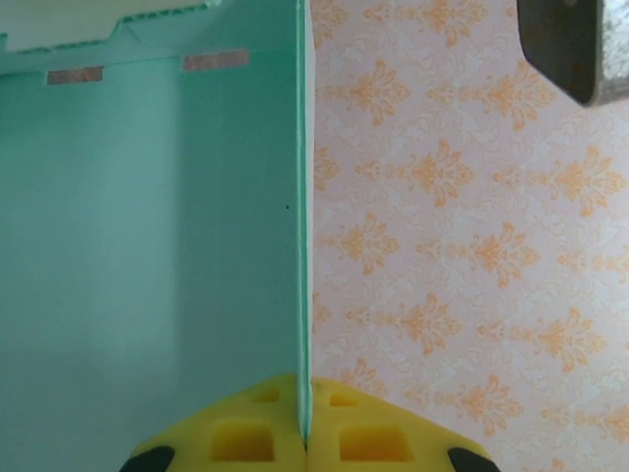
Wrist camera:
**what depth is the spot at pixel (386, 125) at
A rough figure will do. Tell me briefly.**
41 cm from the camera.

**For this image, determine the depth of the spot at pixel (325, 428). A rough figure will do. Tell me briefly.**
7 cm.

**I'm wondering how far the spot at pixel (539, 378) is from the spot at pixel (545, 119). A rough figure will do. Tell me briefly.**
Roughly 23 cm.

**Tell me how far it is between the spot at pixel (373, 376) and the spot at pixel (325, 428). A rough figure will do. Tell me briefly.**
About 39 cm apart.

**Quick one: depth of the spot at pixel (574, 230)? A rough figure will do. Answer in a sentence.**
The camera is 39 cm from the spot at pixel (574, 230).

**What's the distance from my viewpoint to the spot at pixel (545, 119)? A rough figure will do. Answer in a sentence.**
It's roughly 38 cm from the lens.

**How far away from the viewer does the spot at pixel (450, 181) sit? A rough figure will do. Tell me briefly.**
Estimated at 41 cm.

